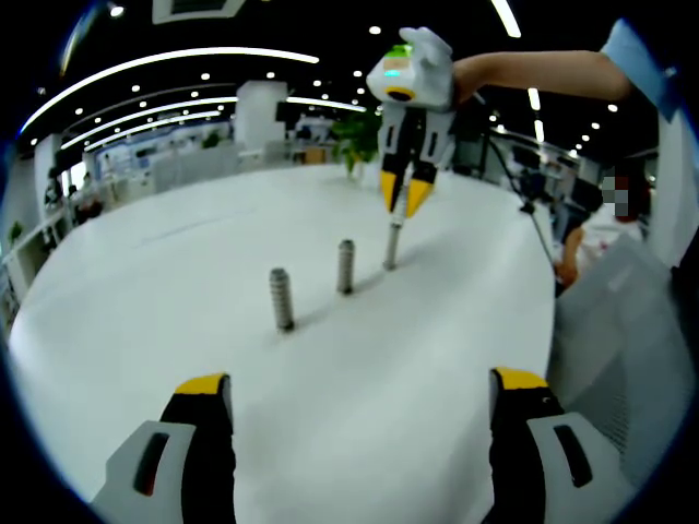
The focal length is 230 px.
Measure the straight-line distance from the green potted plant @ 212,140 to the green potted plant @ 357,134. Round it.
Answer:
103 inches
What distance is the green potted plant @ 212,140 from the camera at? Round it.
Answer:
84 inches
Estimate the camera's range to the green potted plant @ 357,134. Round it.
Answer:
25 inches
